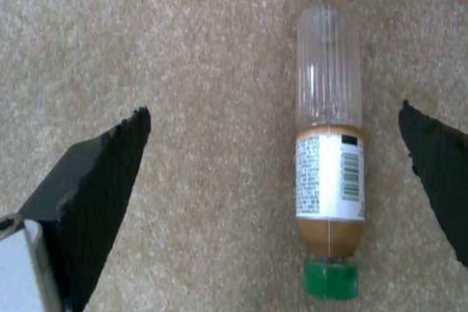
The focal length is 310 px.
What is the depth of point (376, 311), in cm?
25.1
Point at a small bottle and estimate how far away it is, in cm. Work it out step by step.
Position in the image: (330, 166)
Edges: (296, 153), (363, 153)
Span in the image = 363 - 296 = 67 px
True span ≈ 4.9 cm
Distance = focal length * true span / span in the image = 310 * 4.9 / 67 = 22.7 cm
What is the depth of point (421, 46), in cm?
29.1
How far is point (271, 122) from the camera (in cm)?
28.1
